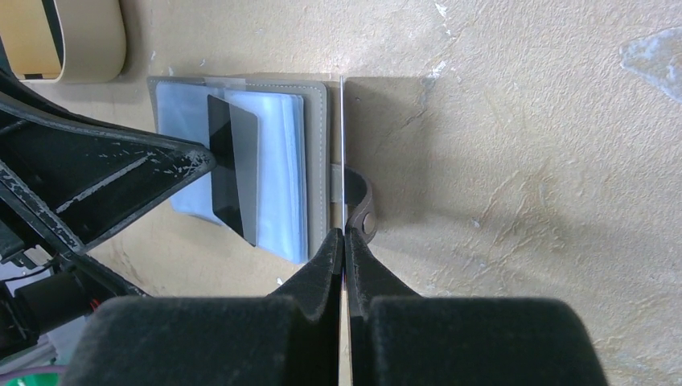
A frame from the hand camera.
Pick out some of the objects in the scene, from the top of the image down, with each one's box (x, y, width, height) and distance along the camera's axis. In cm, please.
- beige box: [0, 0, 126, 83]; 22.4 cm
- gray wallet: [148, 76, 229, 182]; 18.3 cm

